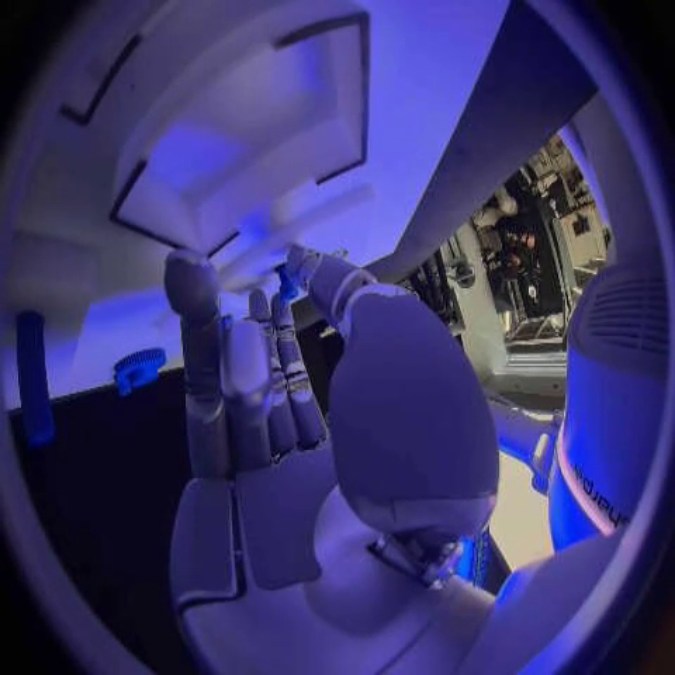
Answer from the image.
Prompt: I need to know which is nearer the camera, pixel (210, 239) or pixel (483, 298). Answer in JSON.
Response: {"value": "pixel (210, 239)"}

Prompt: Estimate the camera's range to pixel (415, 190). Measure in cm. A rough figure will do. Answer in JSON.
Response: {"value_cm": 12}

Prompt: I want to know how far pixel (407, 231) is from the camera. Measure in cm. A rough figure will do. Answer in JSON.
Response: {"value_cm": 20}

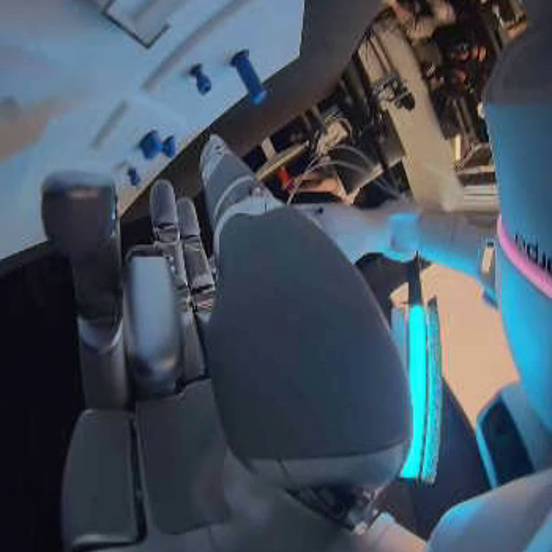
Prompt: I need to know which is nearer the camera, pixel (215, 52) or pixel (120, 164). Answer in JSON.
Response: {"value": "pixel (215, 52)"}

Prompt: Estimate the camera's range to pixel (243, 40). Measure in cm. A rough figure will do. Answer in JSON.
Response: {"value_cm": 14}

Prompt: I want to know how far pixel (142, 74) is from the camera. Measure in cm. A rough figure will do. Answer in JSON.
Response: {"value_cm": 11}

